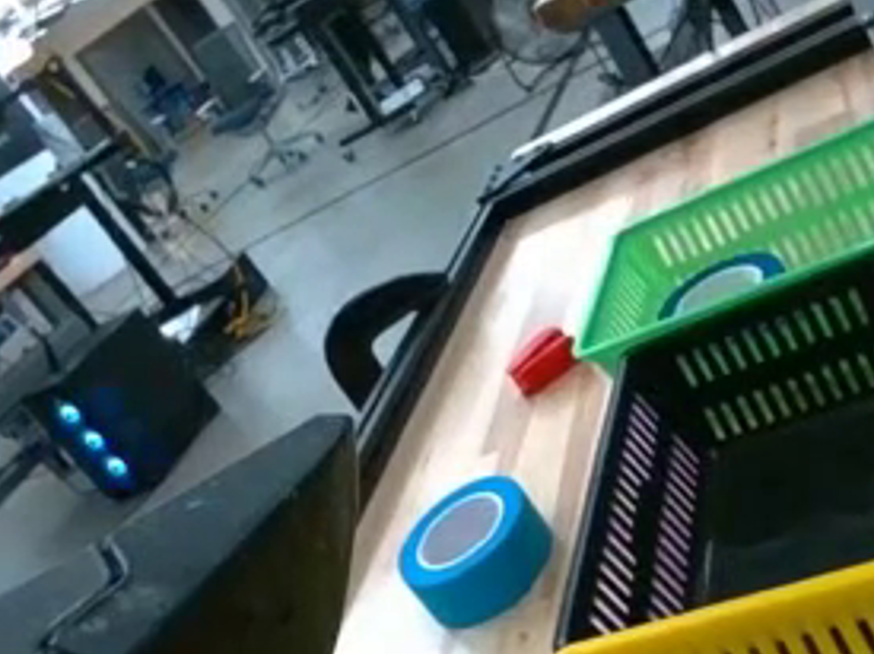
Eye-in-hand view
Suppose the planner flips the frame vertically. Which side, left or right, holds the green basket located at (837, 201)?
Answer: right
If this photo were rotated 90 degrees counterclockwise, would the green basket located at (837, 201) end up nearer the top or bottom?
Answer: top
